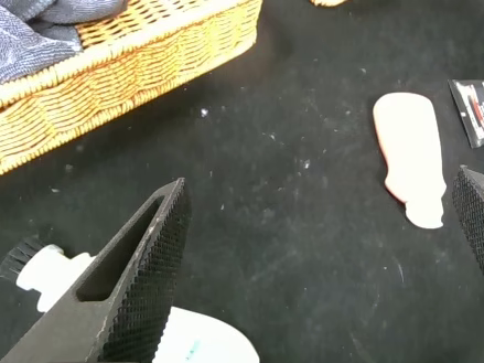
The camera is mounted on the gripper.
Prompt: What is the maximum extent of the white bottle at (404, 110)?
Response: ~11.7 centimeters.

